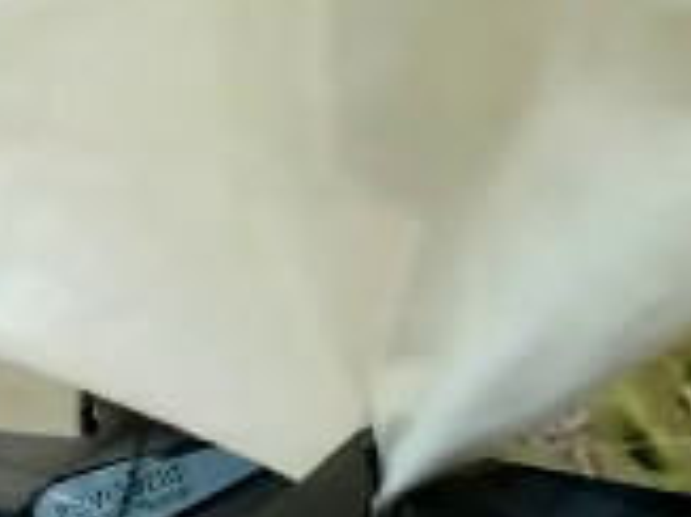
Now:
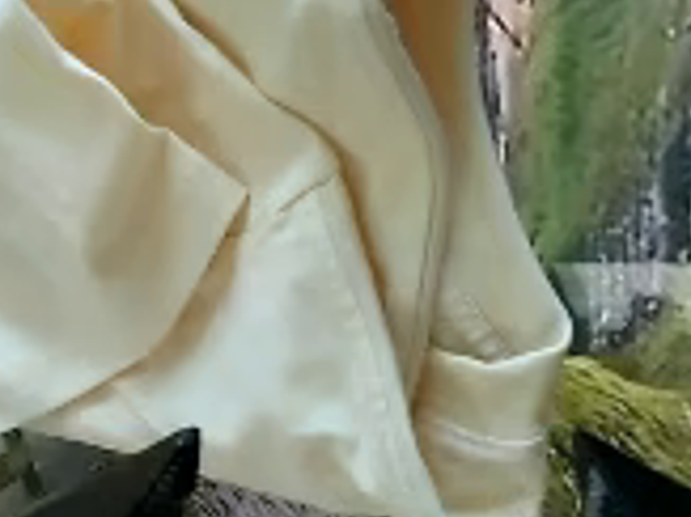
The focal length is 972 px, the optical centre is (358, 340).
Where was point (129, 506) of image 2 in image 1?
on the gripper
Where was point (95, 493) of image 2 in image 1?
on the gripper
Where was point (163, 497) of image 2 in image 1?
on the gripper
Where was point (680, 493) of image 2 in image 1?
on the gripper
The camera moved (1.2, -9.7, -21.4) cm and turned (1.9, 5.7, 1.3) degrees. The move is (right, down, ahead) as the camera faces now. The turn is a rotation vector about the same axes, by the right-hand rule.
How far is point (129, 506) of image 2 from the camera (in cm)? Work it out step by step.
Same point in image 1: it moves with the camera, so can't triangulate
Depth by eye ~ 13.4 cm
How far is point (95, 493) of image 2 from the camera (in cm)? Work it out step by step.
Same point in image 1: it moves with the camera, so can't triangulate
Depth by eye ~ 13.5 cm
